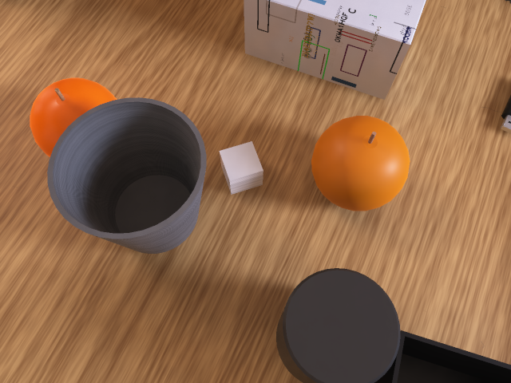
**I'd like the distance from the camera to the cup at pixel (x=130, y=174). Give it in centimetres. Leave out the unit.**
31.2

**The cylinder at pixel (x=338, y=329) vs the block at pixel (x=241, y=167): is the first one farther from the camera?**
no

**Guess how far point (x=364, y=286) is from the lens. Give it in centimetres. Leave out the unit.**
22.6

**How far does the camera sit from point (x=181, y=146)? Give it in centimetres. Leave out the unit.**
28.0

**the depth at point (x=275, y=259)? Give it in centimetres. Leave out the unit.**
30.2

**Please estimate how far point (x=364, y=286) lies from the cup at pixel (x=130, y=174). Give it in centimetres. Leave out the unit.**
17.8

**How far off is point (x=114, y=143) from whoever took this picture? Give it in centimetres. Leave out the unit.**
28.3

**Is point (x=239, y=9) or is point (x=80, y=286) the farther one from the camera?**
point (x=239, y=9)

